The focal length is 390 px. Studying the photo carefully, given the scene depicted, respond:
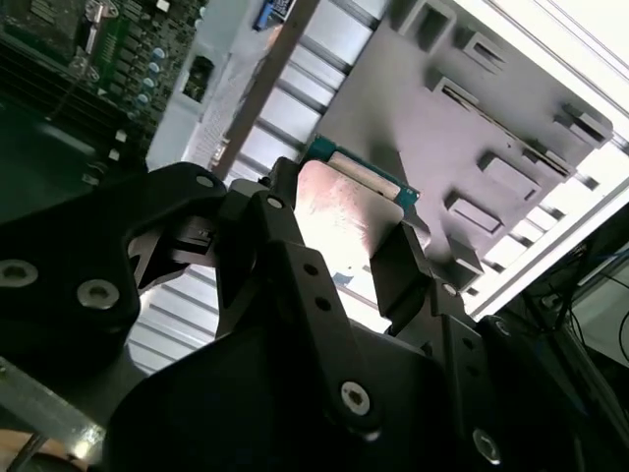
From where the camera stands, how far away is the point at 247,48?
0.656ft

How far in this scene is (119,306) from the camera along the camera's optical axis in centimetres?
6.5

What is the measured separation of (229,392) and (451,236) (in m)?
0.368

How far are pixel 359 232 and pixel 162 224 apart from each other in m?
0.083

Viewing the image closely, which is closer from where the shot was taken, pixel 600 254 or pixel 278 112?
pixel 278 112

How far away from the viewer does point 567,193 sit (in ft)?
1.209

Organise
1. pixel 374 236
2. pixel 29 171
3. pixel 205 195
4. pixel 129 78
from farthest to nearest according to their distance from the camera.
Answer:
pixel 129 78 → pixel 29 171 → pixel 374 236 → pixel 205 195

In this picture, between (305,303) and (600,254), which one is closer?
(305,303)

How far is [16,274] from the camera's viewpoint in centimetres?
6.2

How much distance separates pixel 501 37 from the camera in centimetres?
29.7

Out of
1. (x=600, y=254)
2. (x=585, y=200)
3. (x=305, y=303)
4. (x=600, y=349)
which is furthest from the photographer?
(x=600, y=349)

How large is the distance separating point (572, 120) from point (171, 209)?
13.40 inches

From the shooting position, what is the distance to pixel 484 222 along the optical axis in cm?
37.3

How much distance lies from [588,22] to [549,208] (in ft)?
0.537

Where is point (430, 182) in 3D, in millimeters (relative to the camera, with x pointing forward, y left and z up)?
(367, -111, 48)

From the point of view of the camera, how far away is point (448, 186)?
0.368 meters

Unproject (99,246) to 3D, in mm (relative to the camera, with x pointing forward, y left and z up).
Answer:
(75, 41, -3)

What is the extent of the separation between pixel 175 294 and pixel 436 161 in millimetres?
333

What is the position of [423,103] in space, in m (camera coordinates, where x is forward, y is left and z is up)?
(0.330, -0.093, 0.110)

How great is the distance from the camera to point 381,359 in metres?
0.084

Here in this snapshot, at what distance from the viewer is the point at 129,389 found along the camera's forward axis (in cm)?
6.4

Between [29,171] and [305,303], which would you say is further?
[29,171]

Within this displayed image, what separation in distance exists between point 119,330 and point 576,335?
1.426 metres
